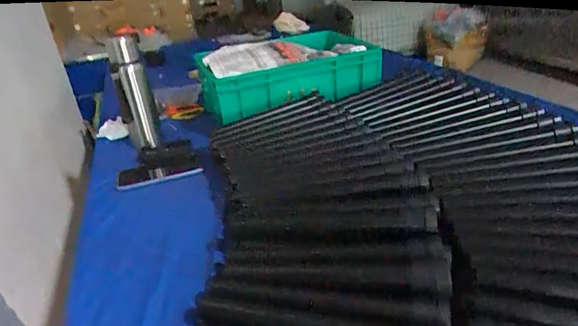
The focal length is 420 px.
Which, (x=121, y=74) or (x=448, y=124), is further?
(x=121, y=74)

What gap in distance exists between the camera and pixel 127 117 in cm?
87.7

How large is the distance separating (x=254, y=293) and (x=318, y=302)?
0.243 feet

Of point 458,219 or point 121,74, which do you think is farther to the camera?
point 121,74

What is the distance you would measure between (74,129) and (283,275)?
1.41 meters

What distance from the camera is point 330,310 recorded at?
0.41 m

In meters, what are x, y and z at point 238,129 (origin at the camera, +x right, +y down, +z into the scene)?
(-0.100, -0.067, 0.824)

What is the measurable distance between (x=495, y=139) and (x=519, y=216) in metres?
0.20

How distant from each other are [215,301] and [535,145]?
0.49 meters

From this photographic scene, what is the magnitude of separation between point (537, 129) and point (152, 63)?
1173mm

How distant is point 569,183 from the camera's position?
49.9cm

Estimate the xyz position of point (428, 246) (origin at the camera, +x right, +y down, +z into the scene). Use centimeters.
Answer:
(14.3, 8.6, 42.7)

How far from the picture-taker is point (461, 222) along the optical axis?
46.7 centimetres

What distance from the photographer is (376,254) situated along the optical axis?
439 millimetres

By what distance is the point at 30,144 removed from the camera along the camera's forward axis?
141.2cm

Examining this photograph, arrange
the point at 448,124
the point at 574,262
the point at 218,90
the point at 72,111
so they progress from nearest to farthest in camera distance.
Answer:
the point at 574,262 < the point at 448,124 < the point at 218,90 < the point at 72,111

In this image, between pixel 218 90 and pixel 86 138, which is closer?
pixel 218 90

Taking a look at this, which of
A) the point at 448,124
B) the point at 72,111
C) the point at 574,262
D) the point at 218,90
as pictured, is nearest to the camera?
the point at 574,262

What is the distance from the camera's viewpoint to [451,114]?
0.72 metres

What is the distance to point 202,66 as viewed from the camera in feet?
2.96

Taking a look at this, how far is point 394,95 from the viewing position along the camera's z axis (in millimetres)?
802

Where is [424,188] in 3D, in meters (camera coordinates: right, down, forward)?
(0.170, 0.032, 0.522)

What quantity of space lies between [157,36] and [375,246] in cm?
135.2
